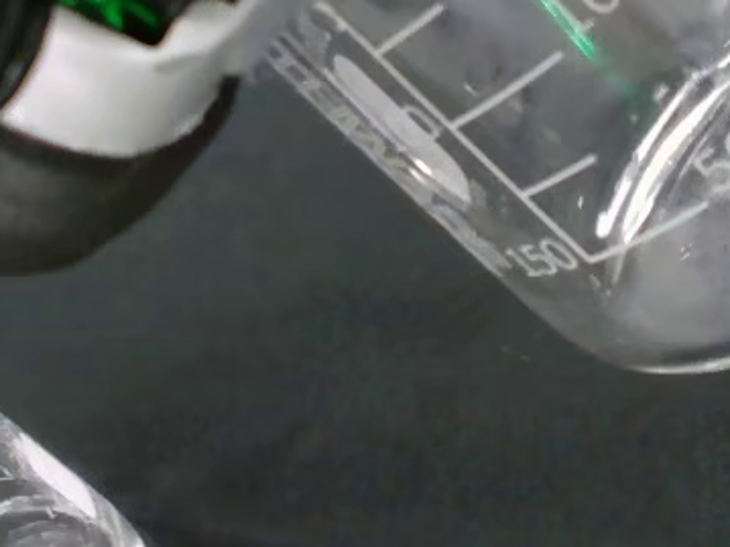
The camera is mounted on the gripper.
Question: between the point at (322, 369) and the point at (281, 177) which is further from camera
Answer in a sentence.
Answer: My answer is the point at (281, 177).

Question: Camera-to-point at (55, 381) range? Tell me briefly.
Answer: 28.7 cm or so.

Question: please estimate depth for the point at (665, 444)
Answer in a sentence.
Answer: I'd estimate 21.0 cm.

